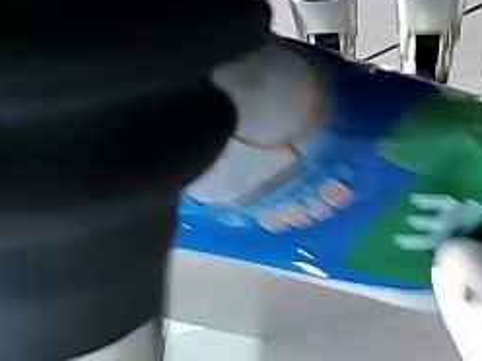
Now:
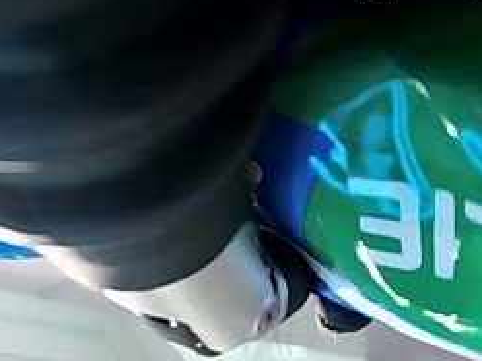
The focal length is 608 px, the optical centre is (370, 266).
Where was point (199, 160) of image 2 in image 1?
on the gripper
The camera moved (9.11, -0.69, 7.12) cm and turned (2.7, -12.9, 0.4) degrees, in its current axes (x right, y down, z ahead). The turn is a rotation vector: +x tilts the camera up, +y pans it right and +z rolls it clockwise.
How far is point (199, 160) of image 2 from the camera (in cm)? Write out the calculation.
Same point in image 1: it moves with the camera, so can't triangulate
Depth ≈ 6.8 cm
